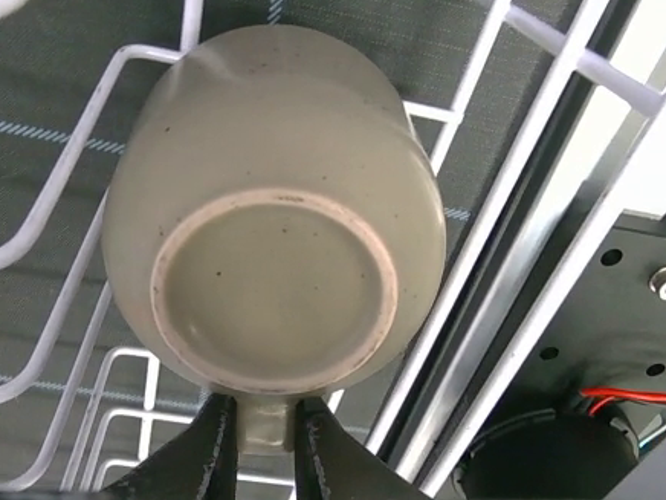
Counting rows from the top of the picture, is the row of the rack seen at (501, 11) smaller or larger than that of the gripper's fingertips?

smaller

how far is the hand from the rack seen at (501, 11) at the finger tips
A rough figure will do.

roughly 10 centimetres

